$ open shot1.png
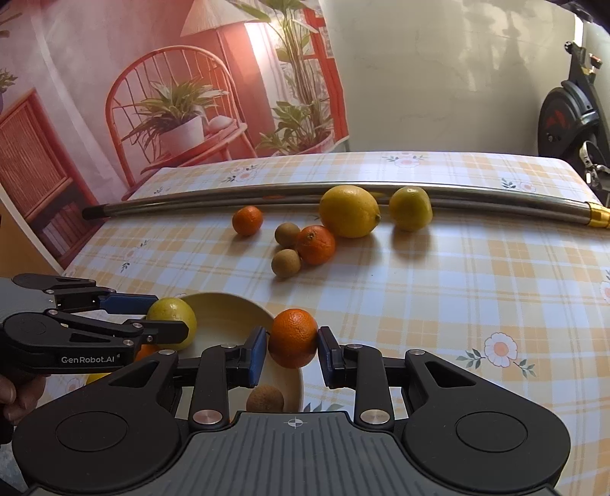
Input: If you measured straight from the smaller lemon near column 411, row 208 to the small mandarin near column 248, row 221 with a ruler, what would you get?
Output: 182 mm
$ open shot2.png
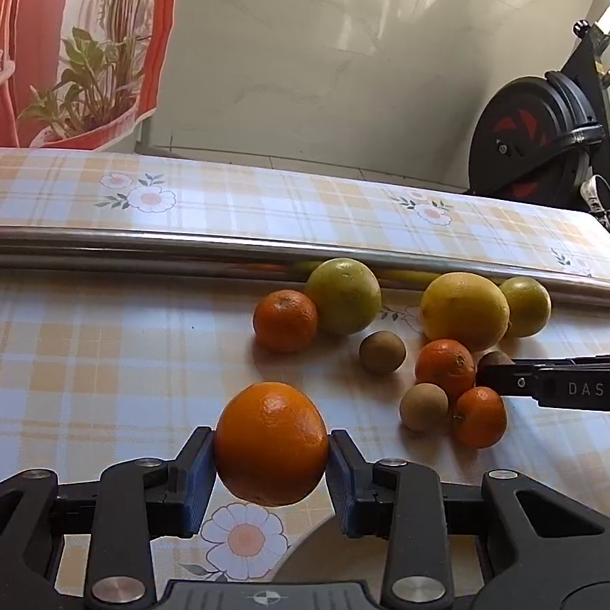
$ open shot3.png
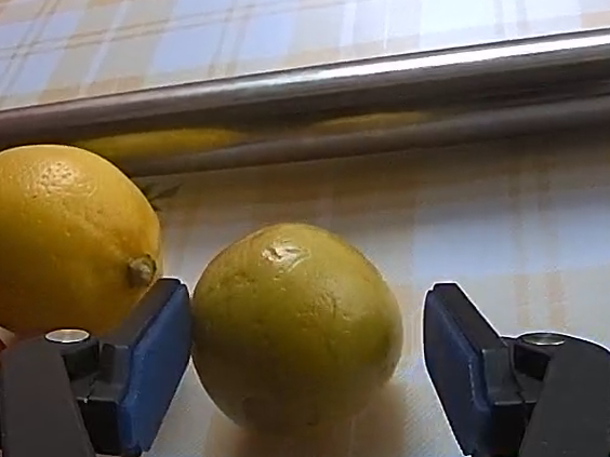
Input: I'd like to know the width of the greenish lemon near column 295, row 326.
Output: 38 mm
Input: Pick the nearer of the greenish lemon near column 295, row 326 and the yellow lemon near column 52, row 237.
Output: The greenish lemon
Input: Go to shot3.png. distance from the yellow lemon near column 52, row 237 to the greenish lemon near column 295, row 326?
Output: 81 mm
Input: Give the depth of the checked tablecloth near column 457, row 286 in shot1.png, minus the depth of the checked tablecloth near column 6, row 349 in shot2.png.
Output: -38 mm
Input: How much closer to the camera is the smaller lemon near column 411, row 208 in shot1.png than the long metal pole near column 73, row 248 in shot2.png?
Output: 41 mm
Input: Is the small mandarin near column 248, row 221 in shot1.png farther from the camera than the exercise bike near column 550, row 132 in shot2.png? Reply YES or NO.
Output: NO
